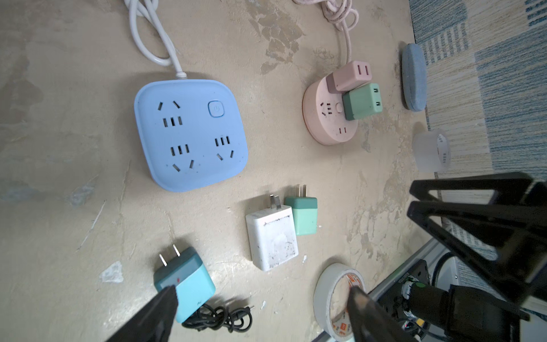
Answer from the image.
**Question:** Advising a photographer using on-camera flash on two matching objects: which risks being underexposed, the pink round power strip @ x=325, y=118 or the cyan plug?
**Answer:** the pink round power strip

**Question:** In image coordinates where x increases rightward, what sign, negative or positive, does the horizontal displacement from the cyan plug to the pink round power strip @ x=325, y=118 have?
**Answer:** positive

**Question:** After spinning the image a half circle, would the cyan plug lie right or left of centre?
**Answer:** right

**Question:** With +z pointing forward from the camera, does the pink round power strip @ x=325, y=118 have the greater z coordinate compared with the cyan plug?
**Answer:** yes

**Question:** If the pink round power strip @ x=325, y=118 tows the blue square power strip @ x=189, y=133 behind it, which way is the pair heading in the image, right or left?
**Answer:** right

